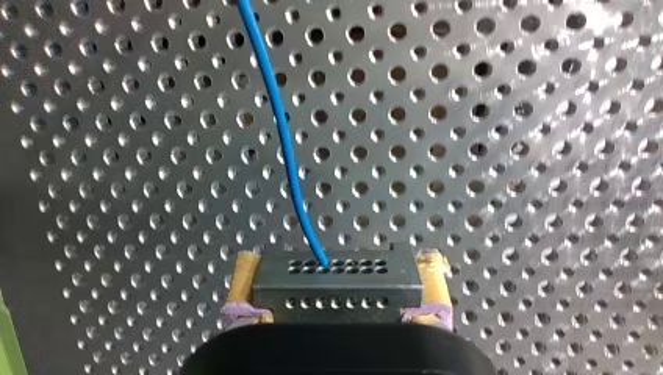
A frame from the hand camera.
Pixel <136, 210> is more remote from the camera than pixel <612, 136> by 1.9 in.
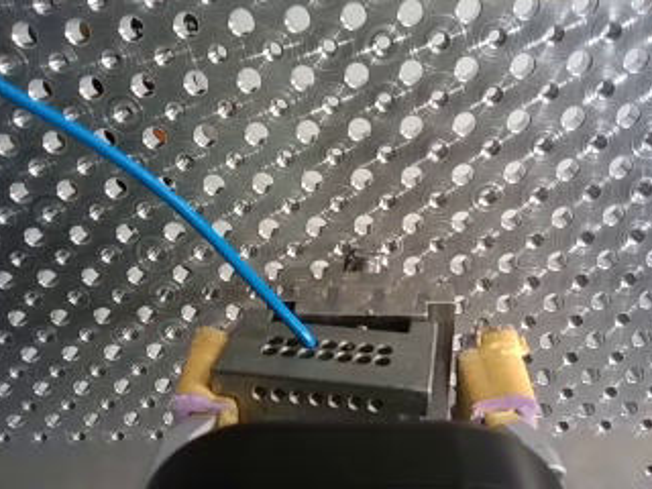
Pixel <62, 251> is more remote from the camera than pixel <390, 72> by 1.7 in.
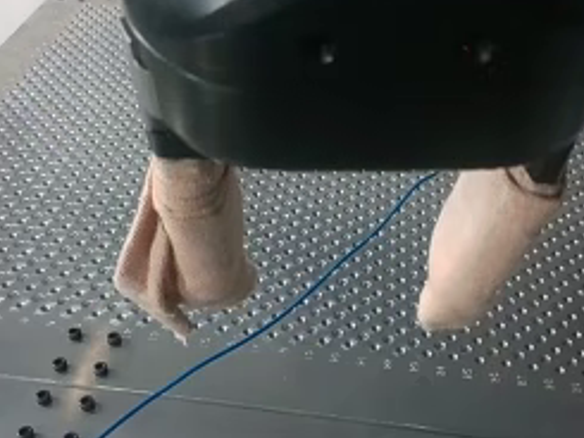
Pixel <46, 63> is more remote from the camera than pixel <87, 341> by 13.6 in.
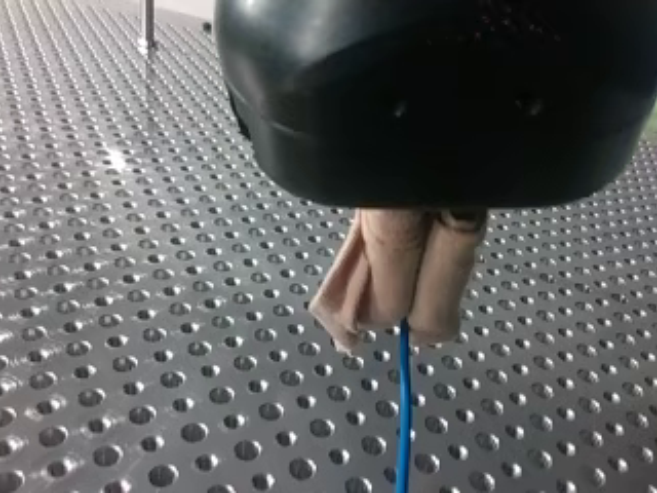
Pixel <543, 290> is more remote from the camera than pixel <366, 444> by 4.2 in.
